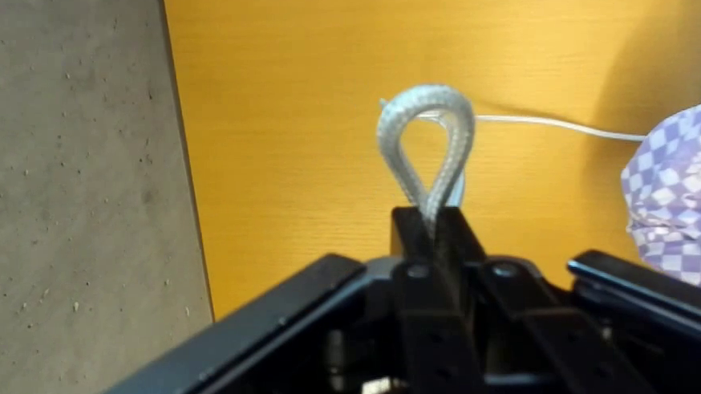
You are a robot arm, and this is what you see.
From the viewpoint of this photo, the spot at <259, 228> is 28.9 inches away.
Of the spot at <160, 64> and the spot at <598, 375>, the one in front from the camera's view is the spot at <598, 375>.
From the lens, the spot at <483, 209> is about 27.1 inches away.
Straight-line distance, the spot at <483, 209> to the spot at <525, 140>: 3.7 inches.
The estimated depth of the spot at <553, 84> from the camera is 24.4 inches.
